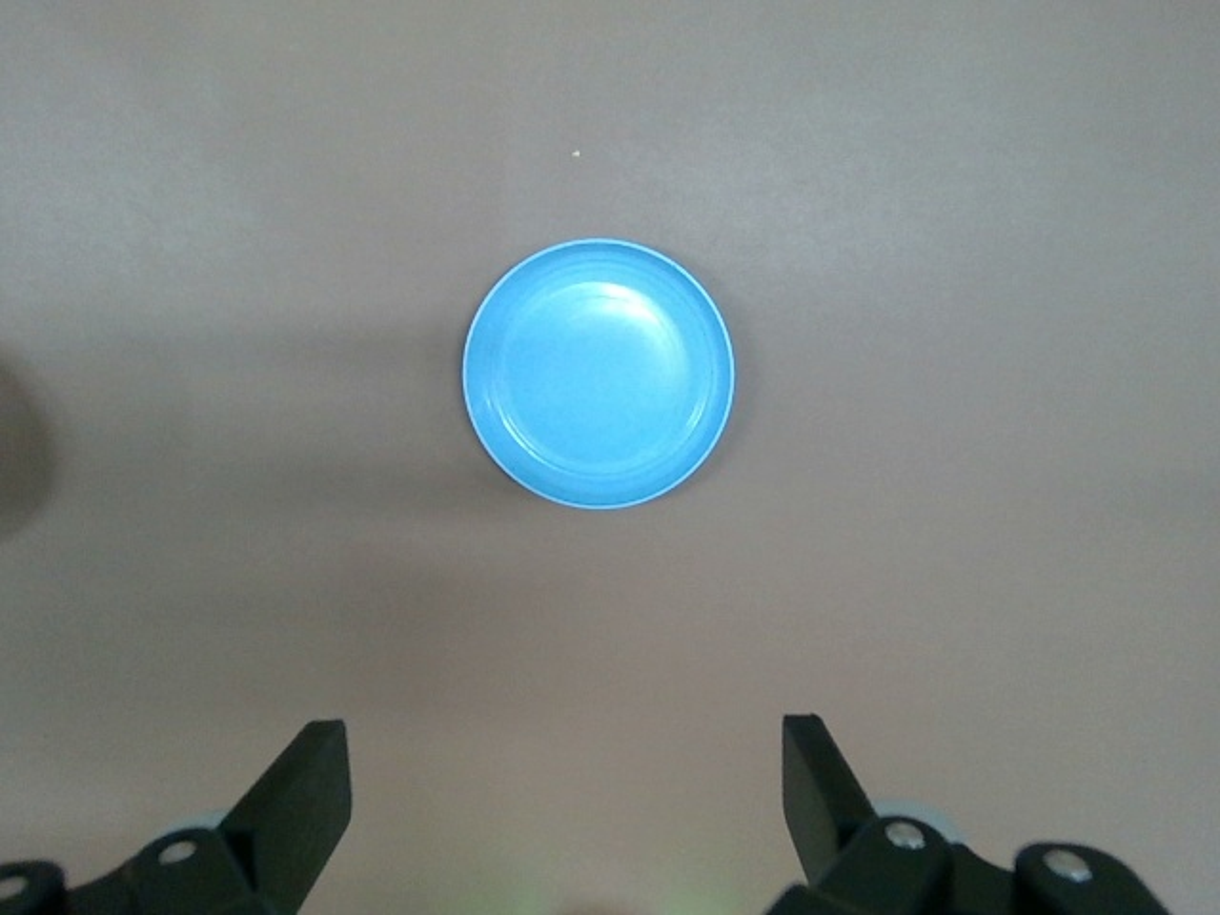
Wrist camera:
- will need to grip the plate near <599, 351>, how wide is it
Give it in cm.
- approx. 19.6 centimetres
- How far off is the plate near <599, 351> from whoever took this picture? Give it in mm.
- approx. 544 millimetres
